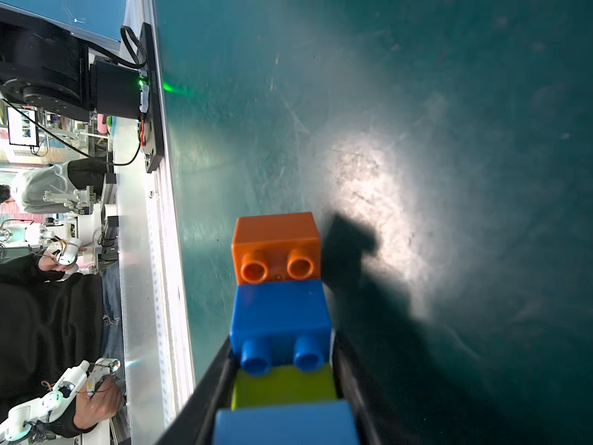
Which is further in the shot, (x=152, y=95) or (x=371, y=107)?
(x=152, y=95)

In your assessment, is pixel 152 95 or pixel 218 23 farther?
pixel 152 95

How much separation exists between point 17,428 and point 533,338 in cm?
94.8

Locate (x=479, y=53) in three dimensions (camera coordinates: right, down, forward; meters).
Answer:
(0.049, -0.042, 0.069)

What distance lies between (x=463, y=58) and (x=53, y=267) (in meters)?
1.136

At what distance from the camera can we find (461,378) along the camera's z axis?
0.077 metres

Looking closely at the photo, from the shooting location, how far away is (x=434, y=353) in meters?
0.082

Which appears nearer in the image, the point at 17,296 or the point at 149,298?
the point at 149,298

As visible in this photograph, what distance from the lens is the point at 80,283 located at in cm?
80.9

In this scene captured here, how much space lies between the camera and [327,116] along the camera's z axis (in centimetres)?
10.8

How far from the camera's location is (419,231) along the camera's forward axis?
0.083 metres

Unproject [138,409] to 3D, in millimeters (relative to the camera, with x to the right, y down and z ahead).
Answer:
(-345, 378, 525)

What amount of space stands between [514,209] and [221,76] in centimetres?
18.4

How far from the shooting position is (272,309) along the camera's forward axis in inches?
3.10

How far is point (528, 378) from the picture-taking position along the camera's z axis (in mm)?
66

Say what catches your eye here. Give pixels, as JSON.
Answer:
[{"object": "light blue bar", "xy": [287, 424]}]

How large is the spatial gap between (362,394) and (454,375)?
0.035 meters

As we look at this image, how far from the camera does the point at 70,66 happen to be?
0.257 metres
